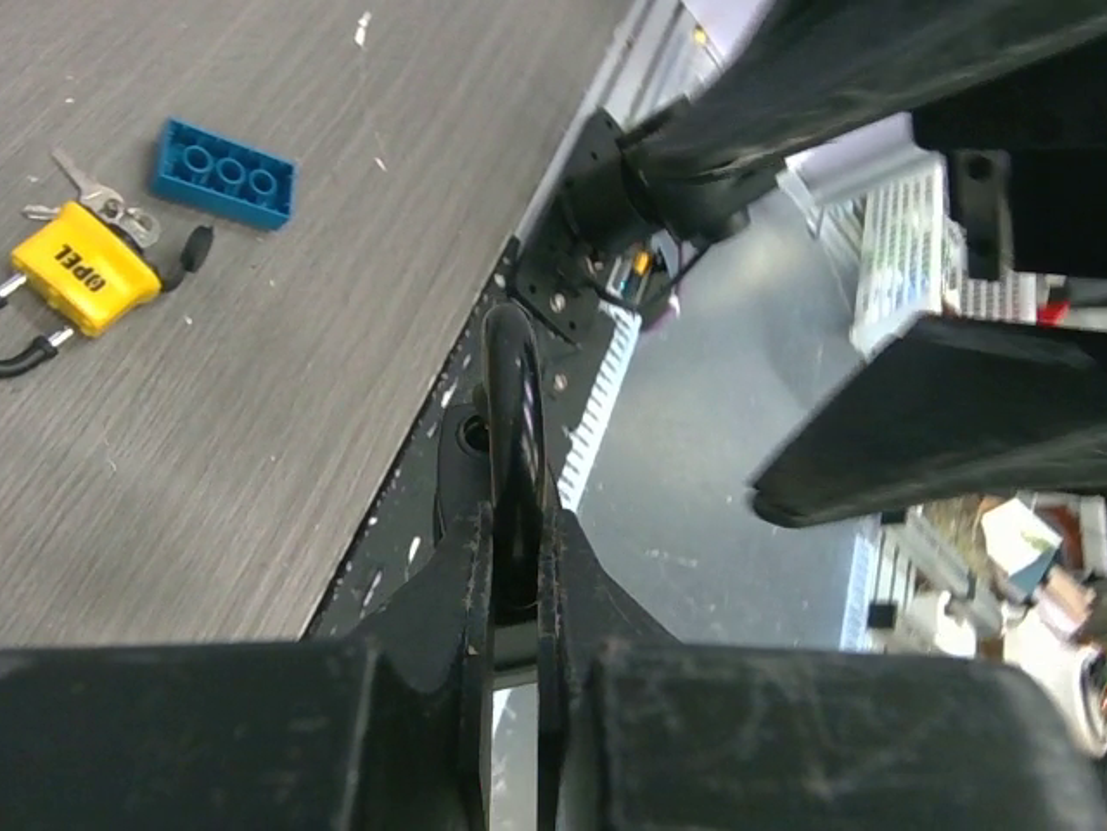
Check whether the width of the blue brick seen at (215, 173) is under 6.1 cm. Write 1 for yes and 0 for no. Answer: 1
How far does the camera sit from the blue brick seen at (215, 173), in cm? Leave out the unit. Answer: 36.2
